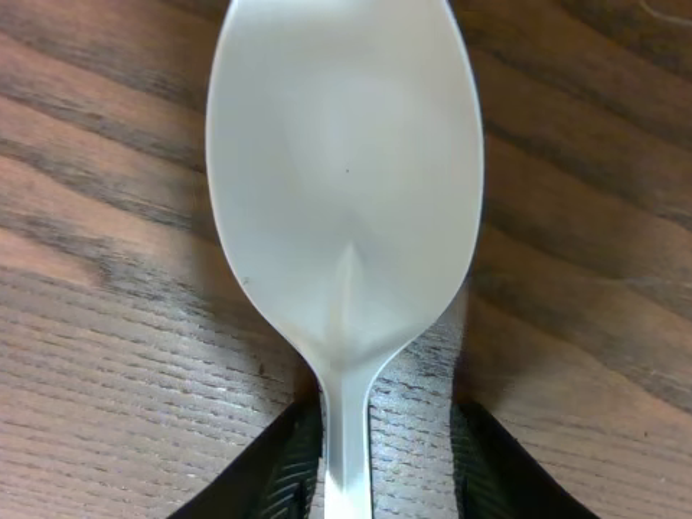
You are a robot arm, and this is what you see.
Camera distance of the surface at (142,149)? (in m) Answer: about 0.076 metres
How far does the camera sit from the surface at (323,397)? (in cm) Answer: about 9.2 centimetres
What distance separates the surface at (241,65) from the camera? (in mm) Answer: about 65 millimetres
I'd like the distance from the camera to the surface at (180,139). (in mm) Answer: about 75 millimetres
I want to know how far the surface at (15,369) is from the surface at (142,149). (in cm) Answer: about 5.5 centimetres
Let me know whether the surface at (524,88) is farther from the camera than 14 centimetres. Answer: no
